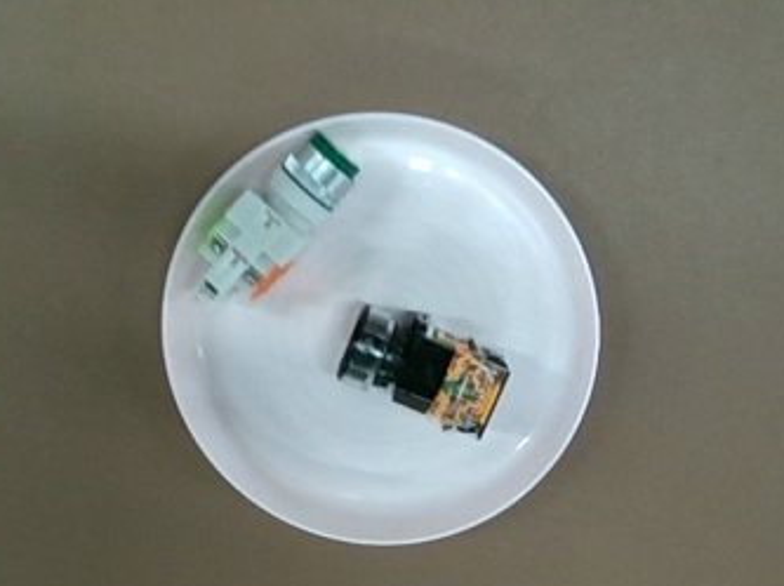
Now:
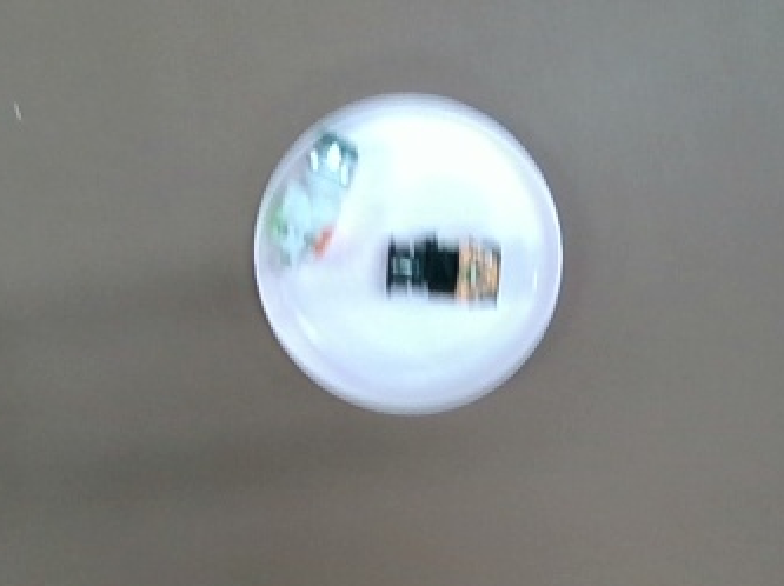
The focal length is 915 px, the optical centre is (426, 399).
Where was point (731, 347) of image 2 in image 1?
[758, 577]
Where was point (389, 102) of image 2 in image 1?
[417, 125]
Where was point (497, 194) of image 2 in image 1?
[526, 291]
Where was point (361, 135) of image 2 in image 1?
[366, 152]
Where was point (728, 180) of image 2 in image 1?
out of view
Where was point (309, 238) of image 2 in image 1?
[252, 267]
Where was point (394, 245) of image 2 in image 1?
[366, 320]
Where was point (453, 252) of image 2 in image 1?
[444, 350]
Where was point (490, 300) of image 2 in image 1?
[476, 424]
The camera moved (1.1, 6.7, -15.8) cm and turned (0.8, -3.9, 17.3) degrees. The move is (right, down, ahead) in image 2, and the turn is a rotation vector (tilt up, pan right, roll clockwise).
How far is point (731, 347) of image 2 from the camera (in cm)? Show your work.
Same point in image 1: (758, 577)
Lens distortion: small
With the camera's turn undone = (758, 577) rotated by (-0.8, 3.9, -17.3) degrees = (872, 476)
Shift in x = 872 - 731 = 141 px
Pixels from centre = 872 - 426 = 446 px
Depth = (focal length * move right - pixels from centre * move ahead) / shift = (915 * 1.1 - 446 * (-15.8)) / 141 = (1006.5 - (-7046.8)) / 141 = 8053.3 / 141 = 57.1 cm
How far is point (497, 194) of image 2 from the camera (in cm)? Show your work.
Same point in image 1: (526, 291)
Lens distortion: small
With the camera's turn undone = (526, 291) rotated by (-0.8, 3.9, -17.3) degrees = (553, 269)
Shift in y = 269 - 194 = 75 px
Pixels from centre = 269 - 399 = -130 px
Depth = (focal length * move down - pixels from centre * move ahead) / shift = (915 * 6.7 - (-130) * (-15.8)) / 75 = (6130.5 - 2054) / 75 = 4076.5 / 75 = 54.4 cm
